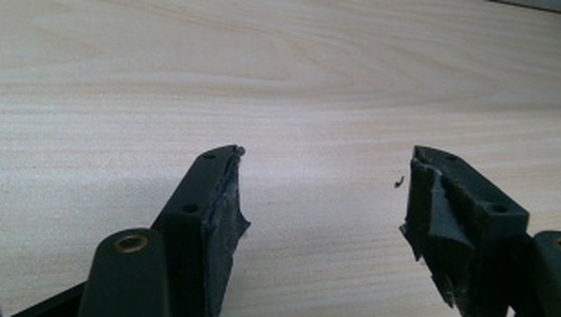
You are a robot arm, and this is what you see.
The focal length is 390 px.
dist the surface at (526,104) to the surface at (486,110):
32 mm
sensor-to-surface at (486,110) distance:
194 mm
closer one (the surface at (420,228), the surface at (554,67)):
The surface at (420,228)
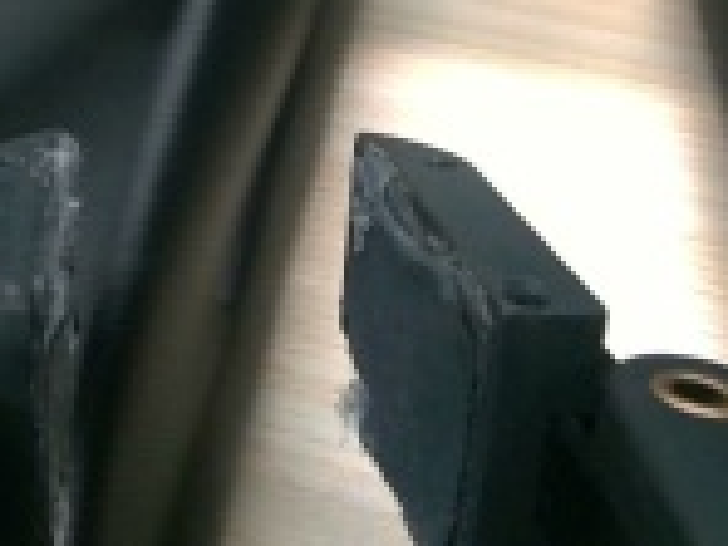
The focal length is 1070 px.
dist the surface at (292,277) to the surface at (395,523):
41 mm
sensor-to-surface at (637,346) distance:
165 mm
closer one (the surface at (395,523), the surface at (656,233)):
The surface at (395,523)
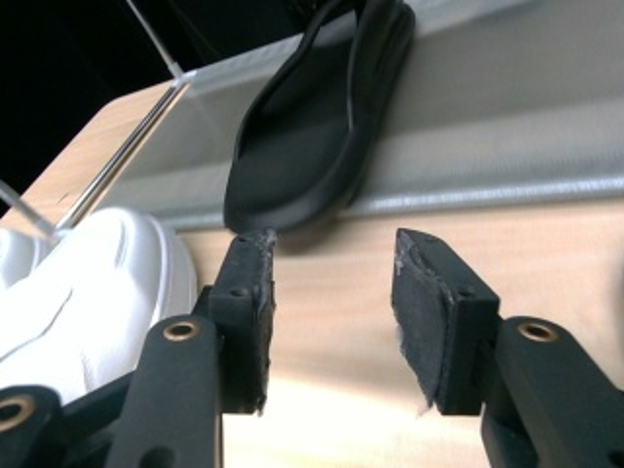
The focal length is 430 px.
dist the surface at (192,176) to the surface at (344,197):
173 mm
sensor-to-surface at (192,176) distance:
345 mm
closer one (the surface at (344,197), the surface at (422,47)):
The surface at (344,197)
